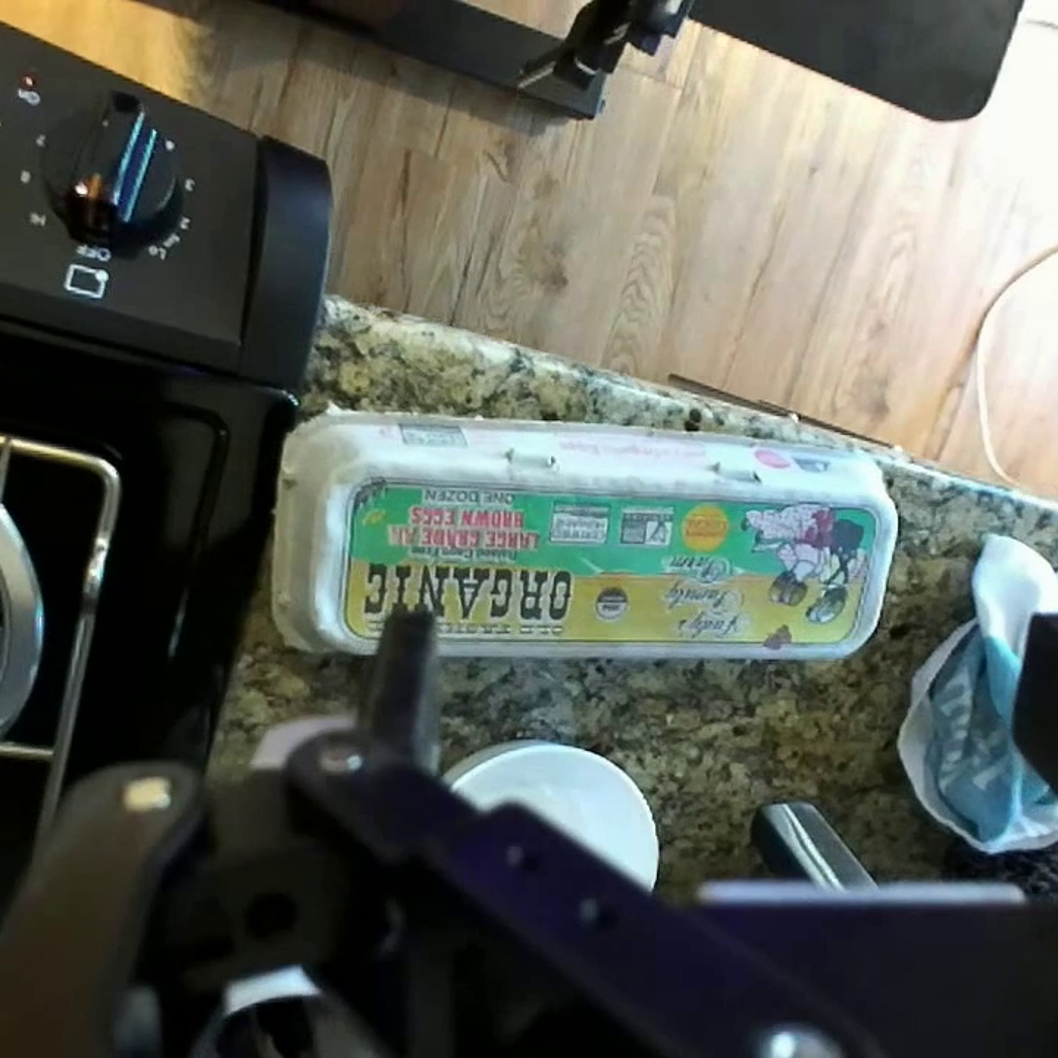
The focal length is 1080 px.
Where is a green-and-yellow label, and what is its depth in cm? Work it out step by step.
Pixel: (563, 567)
Edges: (606, 641), (613, 498)
Span in pixels = sqrt((613 - 606)^2 + (641 - 498)^2) = 143 px
Actual span: about 6.6 cm
Distance = focal length * actual span / span in pixels = 1080 * 6.6 / 143 = 49.8 cm
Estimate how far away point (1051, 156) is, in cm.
154.3
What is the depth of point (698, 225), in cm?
142.1
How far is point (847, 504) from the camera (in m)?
0.501
